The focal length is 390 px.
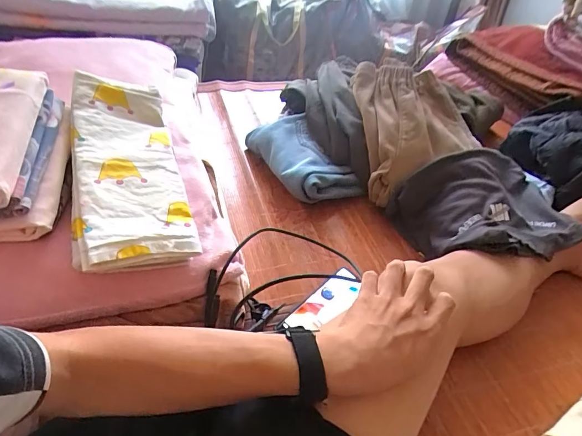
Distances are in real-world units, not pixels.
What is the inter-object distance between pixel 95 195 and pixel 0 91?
0.168 metres

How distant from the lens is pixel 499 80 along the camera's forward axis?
1163 millimetres

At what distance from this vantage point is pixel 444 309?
408 millimetres

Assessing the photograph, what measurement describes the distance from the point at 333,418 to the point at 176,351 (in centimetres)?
15.4

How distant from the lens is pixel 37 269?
0.422 metres

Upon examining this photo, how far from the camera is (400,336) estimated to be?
375 millimetres

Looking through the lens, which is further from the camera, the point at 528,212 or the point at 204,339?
the point at 528,212

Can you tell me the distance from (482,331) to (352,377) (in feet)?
0.968

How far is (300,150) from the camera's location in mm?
797

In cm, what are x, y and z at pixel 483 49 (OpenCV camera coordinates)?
(58.3, -51.4, 123.0)

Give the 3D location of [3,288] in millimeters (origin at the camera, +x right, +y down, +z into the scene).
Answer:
(-332, 82, 421)

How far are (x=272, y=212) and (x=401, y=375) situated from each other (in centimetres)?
41.2

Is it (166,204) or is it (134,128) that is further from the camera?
(134,128)

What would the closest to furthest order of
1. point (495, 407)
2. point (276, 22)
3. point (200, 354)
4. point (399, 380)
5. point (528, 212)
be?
point (200, 354)
point (399, 380)
point (495, 407)
point (528, 212)
point (276, 22)

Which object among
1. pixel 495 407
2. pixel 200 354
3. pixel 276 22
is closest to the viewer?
pixel 200 354

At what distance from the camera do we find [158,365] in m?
0.308

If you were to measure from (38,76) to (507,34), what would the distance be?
1.354m

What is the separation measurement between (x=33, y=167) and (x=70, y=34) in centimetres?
55.9

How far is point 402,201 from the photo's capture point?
74.2cm

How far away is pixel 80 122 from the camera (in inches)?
19.54

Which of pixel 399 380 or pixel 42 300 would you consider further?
pixel 42 300

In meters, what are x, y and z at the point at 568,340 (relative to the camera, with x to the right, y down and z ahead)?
(0.428, 0.190, 0.636)

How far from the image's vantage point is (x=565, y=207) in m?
0.785
